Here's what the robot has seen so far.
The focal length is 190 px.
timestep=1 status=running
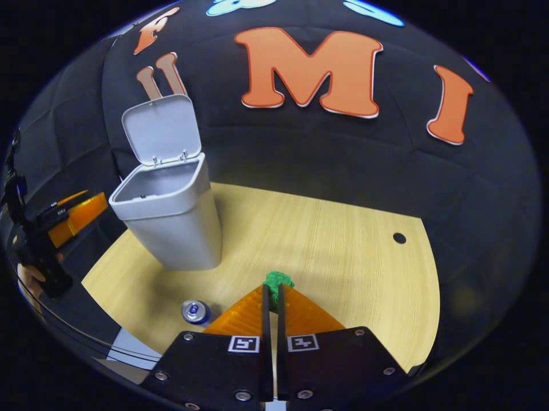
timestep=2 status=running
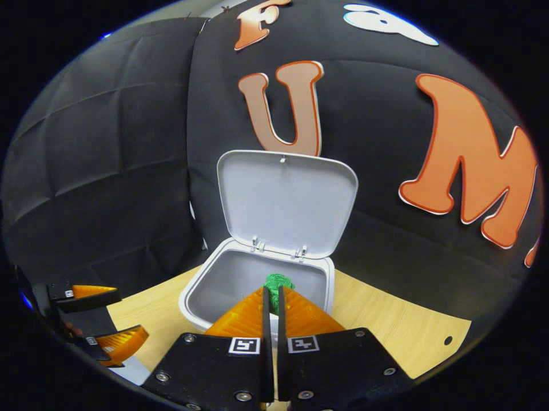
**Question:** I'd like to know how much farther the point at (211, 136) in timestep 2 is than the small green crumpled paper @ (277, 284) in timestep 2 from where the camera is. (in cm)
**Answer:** 43.8 centimetres.

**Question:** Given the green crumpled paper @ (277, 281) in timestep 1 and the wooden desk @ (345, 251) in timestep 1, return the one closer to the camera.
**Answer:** The green crumpled paper.

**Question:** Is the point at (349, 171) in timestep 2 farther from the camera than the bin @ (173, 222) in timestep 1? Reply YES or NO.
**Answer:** NO.

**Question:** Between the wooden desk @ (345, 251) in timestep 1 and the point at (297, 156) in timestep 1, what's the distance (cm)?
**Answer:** 37.2 centimetres.

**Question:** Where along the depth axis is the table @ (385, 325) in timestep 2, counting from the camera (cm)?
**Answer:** 37.4 centimetres.

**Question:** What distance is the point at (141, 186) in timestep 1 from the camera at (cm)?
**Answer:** 41.4 centimetres.

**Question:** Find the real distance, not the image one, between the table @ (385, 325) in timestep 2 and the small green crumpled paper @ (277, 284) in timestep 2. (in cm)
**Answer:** 54.4 centimetres.

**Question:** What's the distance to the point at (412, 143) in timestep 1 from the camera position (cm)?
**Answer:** 41.5 centimetres.

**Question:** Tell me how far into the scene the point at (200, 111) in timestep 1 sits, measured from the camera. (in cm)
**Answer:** 49.1 centimetres.

